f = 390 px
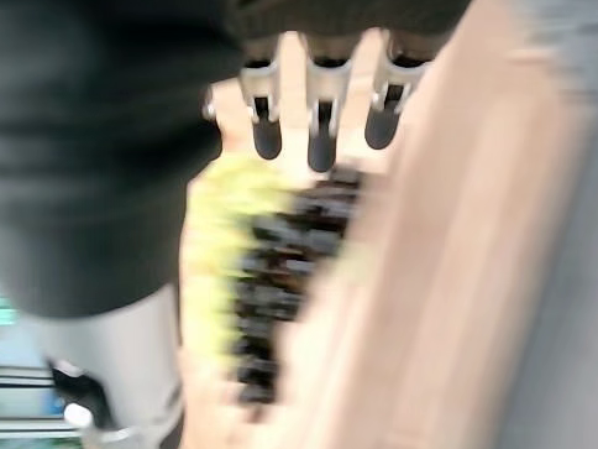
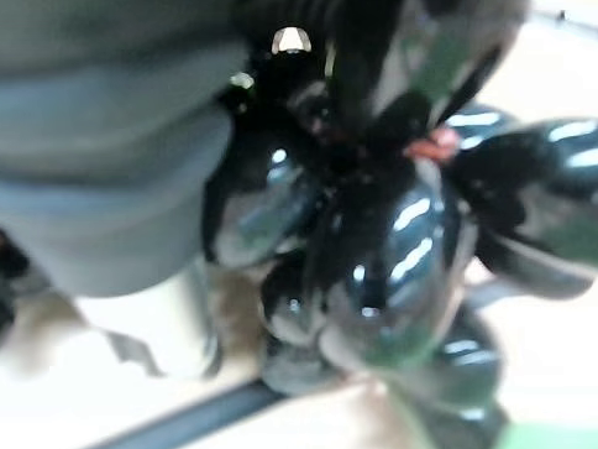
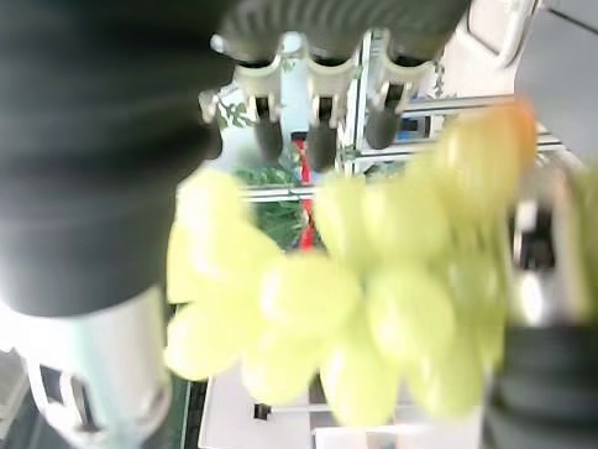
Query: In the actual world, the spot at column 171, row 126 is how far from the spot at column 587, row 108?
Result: 0.706m
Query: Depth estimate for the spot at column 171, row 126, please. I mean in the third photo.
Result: 0.059m
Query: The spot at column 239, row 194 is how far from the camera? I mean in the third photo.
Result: 0.139m
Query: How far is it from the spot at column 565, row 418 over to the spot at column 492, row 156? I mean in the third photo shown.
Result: 0.080m
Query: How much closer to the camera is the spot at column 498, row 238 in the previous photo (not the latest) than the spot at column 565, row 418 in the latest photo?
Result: 0.041m
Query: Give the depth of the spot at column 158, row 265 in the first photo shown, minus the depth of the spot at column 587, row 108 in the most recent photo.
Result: -0.525m
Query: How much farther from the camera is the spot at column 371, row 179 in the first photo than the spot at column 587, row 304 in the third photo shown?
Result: 0.037m
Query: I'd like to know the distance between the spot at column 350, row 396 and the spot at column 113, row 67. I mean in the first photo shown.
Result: 0.154m
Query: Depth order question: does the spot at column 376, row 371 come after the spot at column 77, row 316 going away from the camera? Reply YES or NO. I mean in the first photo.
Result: YES
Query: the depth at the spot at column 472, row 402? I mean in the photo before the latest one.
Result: 0.085m
